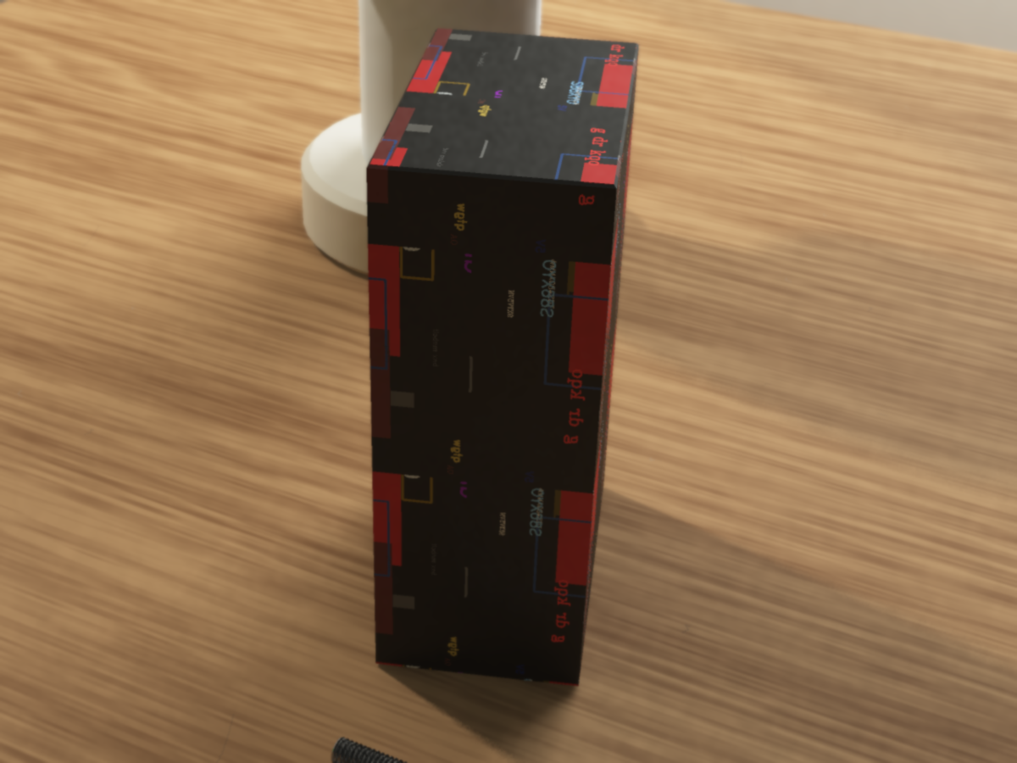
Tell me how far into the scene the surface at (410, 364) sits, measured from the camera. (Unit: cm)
39.7

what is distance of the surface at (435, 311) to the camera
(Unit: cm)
38.7

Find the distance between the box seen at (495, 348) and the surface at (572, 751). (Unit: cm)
12.0

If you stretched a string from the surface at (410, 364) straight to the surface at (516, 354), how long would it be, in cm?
2.8

